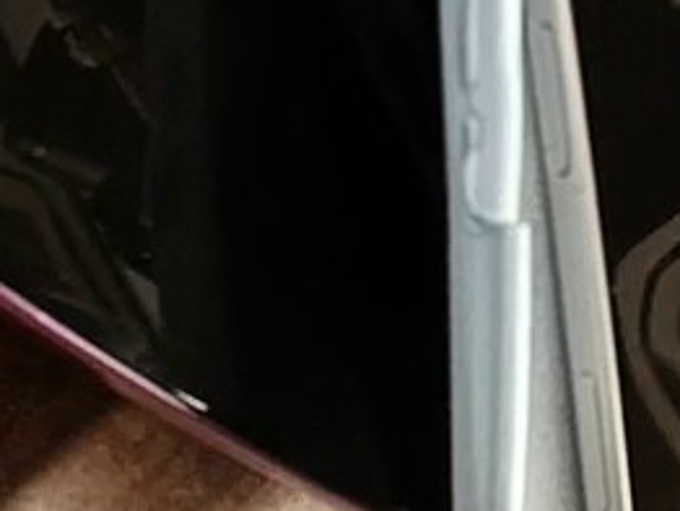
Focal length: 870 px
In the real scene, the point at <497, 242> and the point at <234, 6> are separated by 0.04 metres, point to point.
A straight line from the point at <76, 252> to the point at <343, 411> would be 0.04 metres long.
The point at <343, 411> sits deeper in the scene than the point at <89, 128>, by 0.03 metres.
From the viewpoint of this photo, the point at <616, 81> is 0.09 metres away.
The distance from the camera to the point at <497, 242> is 0.09 metres.
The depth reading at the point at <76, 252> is 0.08 metres.
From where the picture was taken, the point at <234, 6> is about 0.09 metres away.
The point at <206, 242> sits 0.09 metres from the camera.
